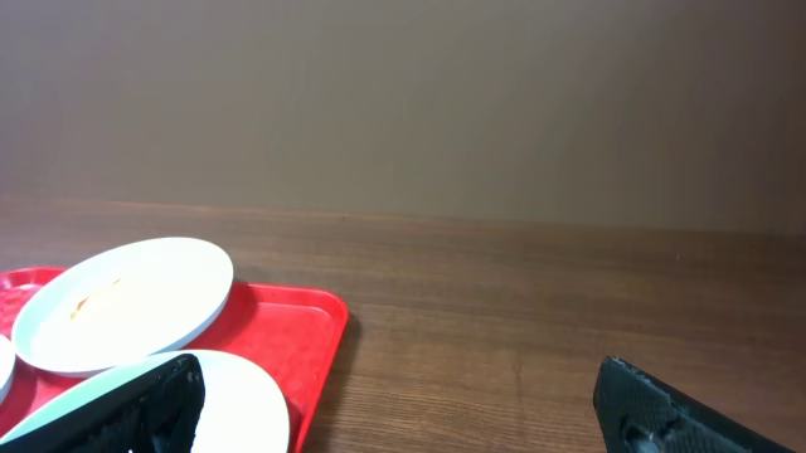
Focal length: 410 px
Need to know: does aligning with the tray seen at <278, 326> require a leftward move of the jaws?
yep

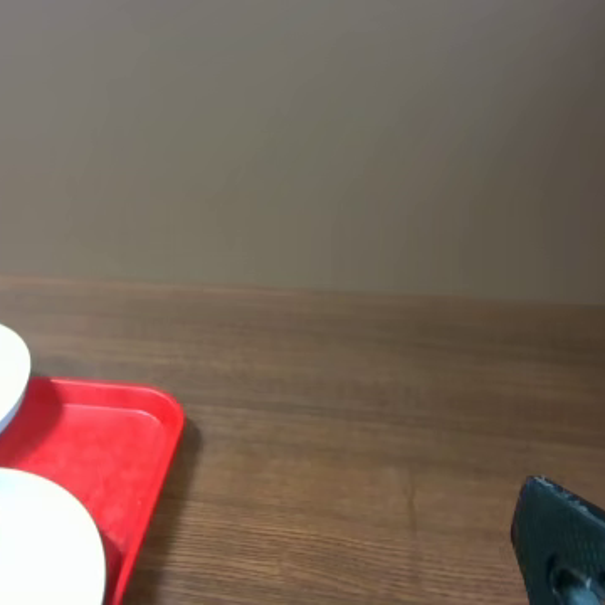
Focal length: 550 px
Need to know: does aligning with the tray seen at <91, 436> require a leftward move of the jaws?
yep

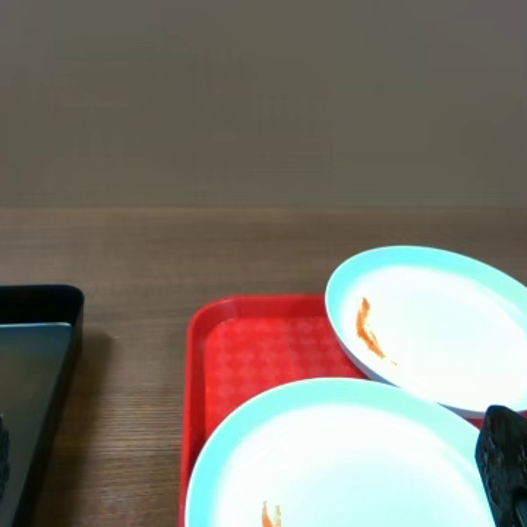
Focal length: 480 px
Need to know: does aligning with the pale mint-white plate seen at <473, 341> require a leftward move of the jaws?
nope

